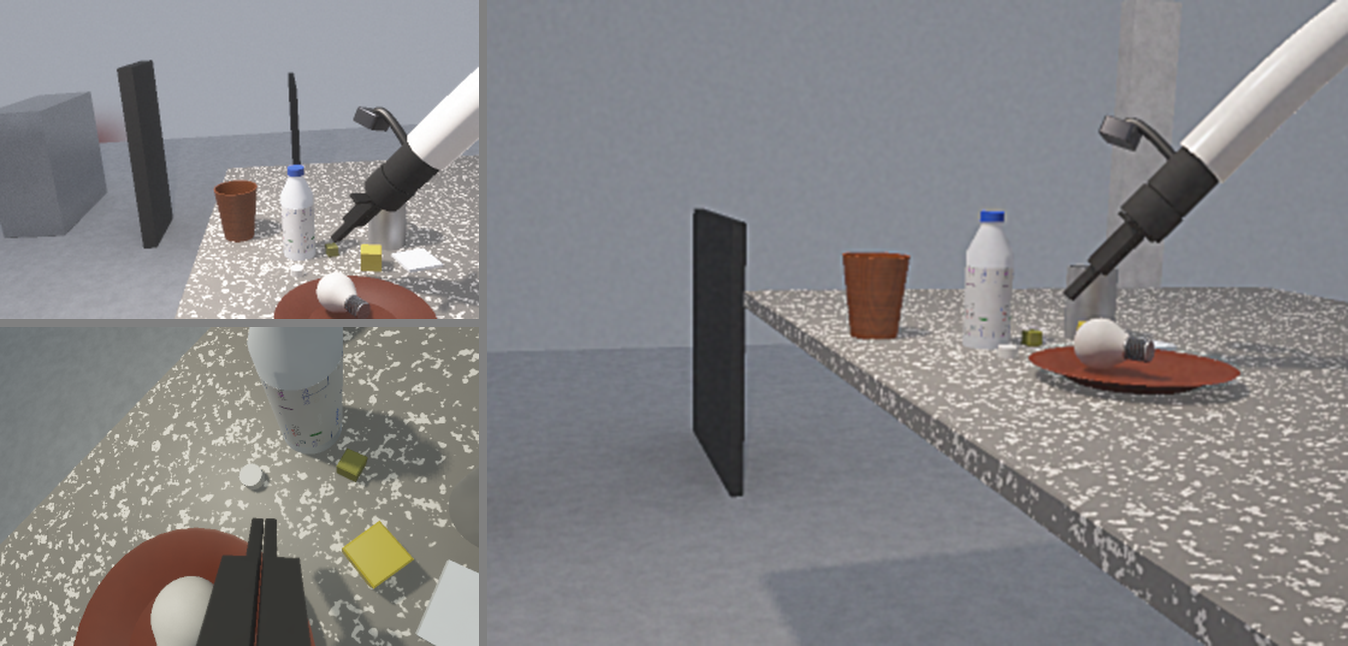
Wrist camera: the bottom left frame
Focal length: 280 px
Advance the TCP 1 in along its approach direction: would it remain short of the cap? Reply YES or NO. YES
State whether the block at pixel (376,555) appears left or right of the gripper. Right
Compared with the jaws, is the bottle on the left or the right? Right
Which vertical adjustment, up or down in the camera picture, aims the jaws straight at the block at pixel (376,555)? Down
Give the up/down error between the gripper's forward axis and the bottle, measured in the wrist camera view. A rough figure will do. Up by 4 in
Tell me if the tool tip is pointed at the cap with no more than 1.1 in of miss. Reply YES or NO. YES
